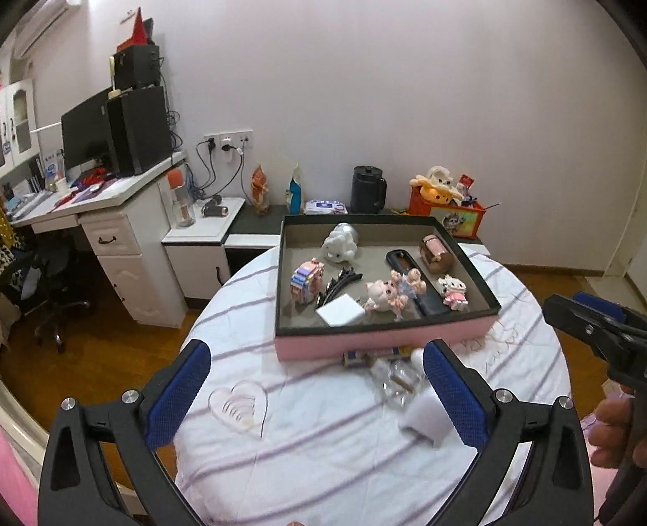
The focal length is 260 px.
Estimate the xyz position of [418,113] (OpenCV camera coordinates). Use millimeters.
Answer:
(443, -684, 987)

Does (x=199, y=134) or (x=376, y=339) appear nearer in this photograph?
(x=376, y=339)

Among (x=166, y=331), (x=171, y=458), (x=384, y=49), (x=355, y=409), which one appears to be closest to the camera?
(x=355, y=409)

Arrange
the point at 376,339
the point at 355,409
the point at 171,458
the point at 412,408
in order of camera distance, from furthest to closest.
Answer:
the point at 171,458 > the point at 376,339 > the point at 355,409 > the point at 412,408

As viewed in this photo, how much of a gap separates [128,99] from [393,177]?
1.24 m

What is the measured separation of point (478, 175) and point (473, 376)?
4.654 ft

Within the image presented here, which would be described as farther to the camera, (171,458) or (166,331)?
(166,331)

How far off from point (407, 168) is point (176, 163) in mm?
1128

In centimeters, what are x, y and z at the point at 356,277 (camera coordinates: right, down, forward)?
(5.0, 2.2, 38.1)

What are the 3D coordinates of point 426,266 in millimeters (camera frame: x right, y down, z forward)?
(176, 6, 417)

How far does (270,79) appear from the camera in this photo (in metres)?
0.91

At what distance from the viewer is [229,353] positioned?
0.28 m

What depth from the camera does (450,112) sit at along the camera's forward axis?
96.3cm

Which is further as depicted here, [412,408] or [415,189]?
[415,189]

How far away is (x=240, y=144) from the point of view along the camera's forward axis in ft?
3.56

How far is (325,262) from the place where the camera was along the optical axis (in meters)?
0.42

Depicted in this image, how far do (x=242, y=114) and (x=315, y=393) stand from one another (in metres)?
1.17

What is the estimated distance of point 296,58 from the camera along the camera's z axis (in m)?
0.84

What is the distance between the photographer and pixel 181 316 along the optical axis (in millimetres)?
1151

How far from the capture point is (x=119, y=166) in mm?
766

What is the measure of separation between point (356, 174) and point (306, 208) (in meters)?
0.28

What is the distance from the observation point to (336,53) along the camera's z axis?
83.2 cm

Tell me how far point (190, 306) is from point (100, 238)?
0.61 metres
